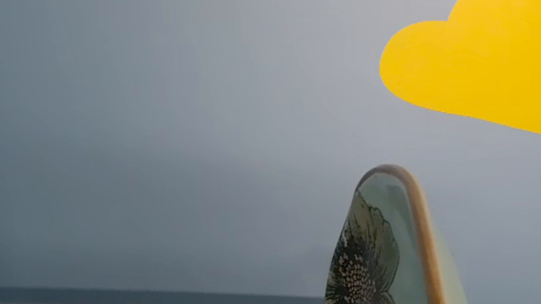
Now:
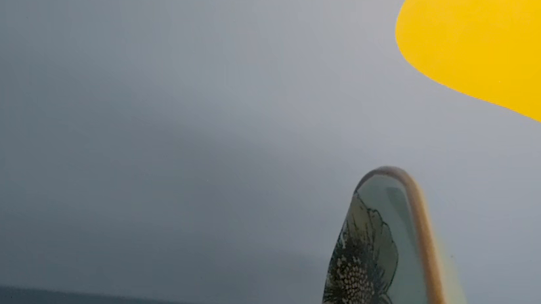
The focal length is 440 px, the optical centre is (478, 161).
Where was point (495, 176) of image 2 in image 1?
[474, 173]
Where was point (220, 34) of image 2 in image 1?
[254, 93]
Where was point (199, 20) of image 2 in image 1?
[238, 85]
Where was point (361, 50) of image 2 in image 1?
[355, 90]
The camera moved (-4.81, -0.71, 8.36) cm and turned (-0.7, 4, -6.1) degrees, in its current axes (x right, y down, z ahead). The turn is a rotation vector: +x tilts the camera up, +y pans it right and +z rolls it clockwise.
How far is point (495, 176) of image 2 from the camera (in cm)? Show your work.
Same point in image 1: (474, 173)
Lens distortion: small
Corrected for the turn = (474, 173) rotated by (0.7, -4, 6.1) degrees = (442, 166)
Parallax in x = 442 - 495 = -53 px
Pixels from centre = 442 - 478 = -36 px
Depth = (focal length * move right - pixels from centre * move ahead) / parallax = (440 * (-4.81) - (-36) * 8.36) / (-53) = (-2116.4 - (-300.96)) / (-53) = -1815.44 / (-53) = 34.3 cm
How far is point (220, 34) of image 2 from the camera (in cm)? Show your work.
Same point in image 1: (254, 93)
Lens distortion: small, but non-square pixels can throw off triangulation
Depth: about 24.7 cm
